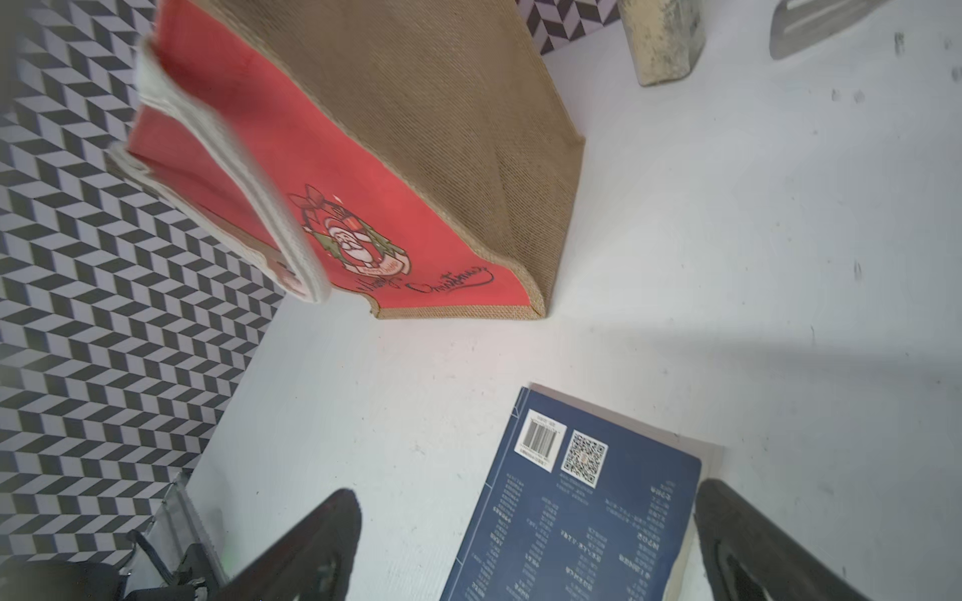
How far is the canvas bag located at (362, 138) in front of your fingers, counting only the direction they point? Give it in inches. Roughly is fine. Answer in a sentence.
In the pointing direction, the distance still to close between the jaws and the canvas bag located at (362, 138) is 4 inches.
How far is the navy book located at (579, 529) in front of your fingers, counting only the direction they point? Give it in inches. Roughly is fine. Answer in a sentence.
In the pointing direction, the distance still to close between the jaws and the navy book located at (579, 529) is 2 inches.
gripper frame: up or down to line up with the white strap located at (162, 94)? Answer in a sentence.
In the gripper frame, the vertical direction toward the white strap located at (162, 94) is up.
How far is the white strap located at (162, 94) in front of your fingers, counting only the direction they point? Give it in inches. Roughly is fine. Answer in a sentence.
In the pointing direction, the distance still to close between the jaws and the white strap located at (162, 94) is 4 inches.
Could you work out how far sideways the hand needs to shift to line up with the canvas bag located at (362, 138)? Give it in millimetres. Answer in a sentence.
The side-to-side move that centers the gripper on the canvas bag located at (362, 138) is 61 millimetres to the left.
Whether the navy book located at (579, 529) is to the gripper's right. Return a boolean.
True
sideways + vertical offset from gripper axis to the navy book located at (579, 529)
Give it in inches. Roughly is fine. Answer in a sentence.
To line the gripper up with the navy book located at (579, 529) in its own frame, it should move 2 inches to the right and 4 inches down.
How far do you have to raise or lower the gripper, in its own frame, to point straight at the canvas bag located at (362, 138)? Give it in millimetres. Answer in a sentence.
The up/down move of the end effector in its own frame that lines it up with the canvas bag located at (362, 138) is 84 millimetres up.
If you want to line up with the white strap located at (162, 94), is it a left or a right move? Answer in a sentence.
From the hand's current position, the white strap located at (162, 94) is to the left.
